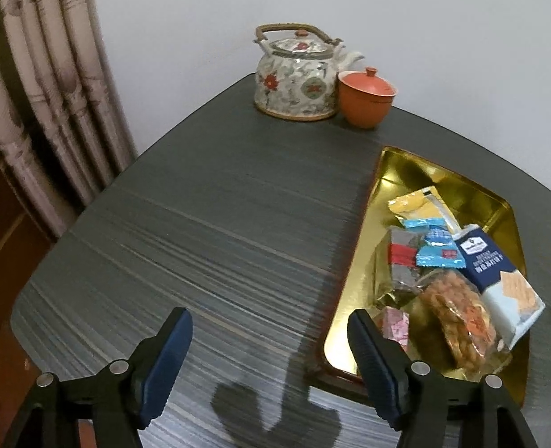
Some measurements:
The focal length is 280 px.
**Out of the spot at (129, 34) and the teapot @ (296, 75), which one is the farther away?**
I'd go with the spot at (129, 34).

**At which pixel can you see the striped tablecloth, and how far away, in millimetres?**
I can't spot any striped tablecloth.

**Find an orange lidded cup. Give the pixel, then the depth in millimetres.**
(366, 98), 327 mm

